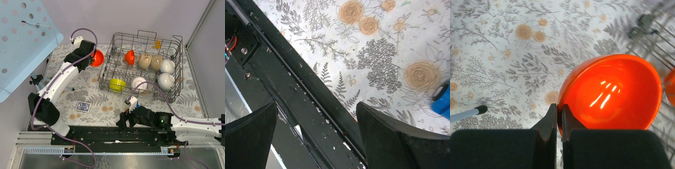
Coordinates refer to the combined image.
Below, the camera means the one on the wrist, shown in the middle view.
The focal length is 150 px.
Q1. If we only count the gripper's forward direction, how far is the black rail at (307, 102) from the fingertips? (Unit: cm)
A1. 7.0 centimeters.

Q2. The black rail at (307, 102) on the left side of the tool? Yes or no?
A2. Yes.

